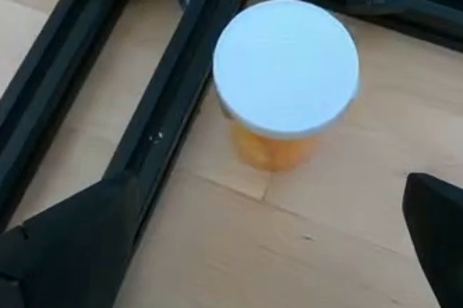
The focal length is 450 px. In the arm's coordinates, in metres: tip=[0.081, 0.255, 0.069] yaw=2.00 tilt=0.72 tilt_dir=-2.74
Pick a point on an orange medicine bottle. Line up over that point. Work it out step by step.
Orange medicine bottle: pixel (275, 138)
Spot straight below the gripper: (249, 241)
Error right in the image ≈ 0.005 m
Error up in the image ≈ 0.024 m
Image right, in the arm's axes = (cos(yaw), sin(yaw)) = (cos(2.00), sin(2.00)) = (-0.416, 0.909)
Image up, in the arm's axes = (-sin(yaw), cos(yaw)) = (-0.909, -0.416)
Move = error right × image right + error up × image up = 0.005 × (-0.416, 0.909) + 0.024 × (-0.909, -0.416) = (-0.024, -0.005) m
Goal = tip + move = (0.081, 0.255) + (-0.024, -0.005) = (0.057, 0.250) m
Distance to move = √((-0.024)² + (-0.005)²) = 0.025 m
Already lined up (within 0.02 m)? 0.025 ≥ 0.02, so no
